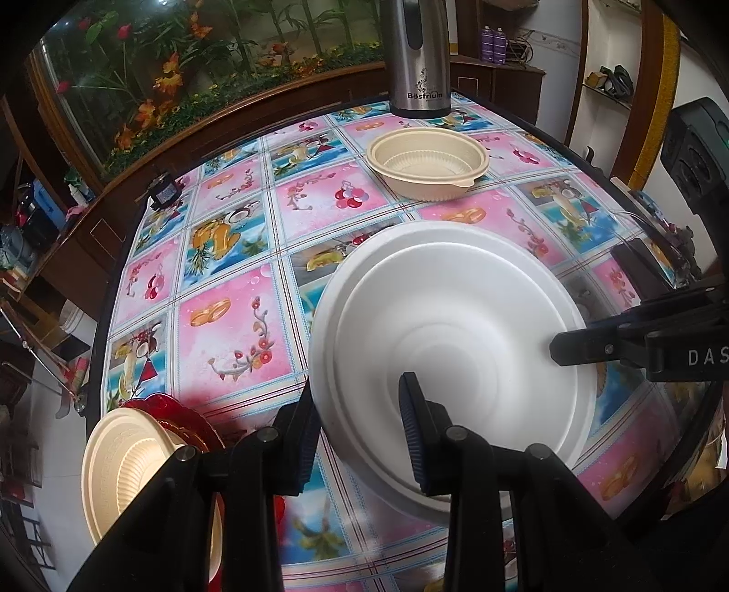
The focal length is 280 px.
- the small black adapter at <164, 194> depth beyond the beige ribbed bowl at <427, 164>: 65 millimetres
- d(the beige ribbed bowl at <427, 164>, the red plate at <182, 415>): 391 millimetres
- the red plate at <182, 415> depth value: 167 millimetres
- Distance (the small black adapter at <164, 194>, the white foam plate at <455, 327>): 544 millimetres
